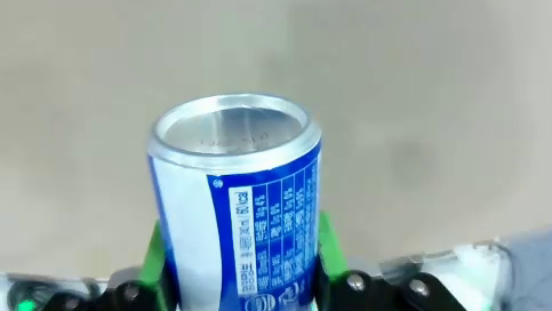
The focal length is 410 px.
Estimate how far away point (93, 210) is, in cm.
41.3
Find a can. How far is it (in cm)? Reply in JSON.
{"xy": [234, 159], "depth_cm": 9.6}
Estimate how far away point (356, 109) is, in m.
0.350
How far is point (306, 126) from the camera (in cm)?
10.6
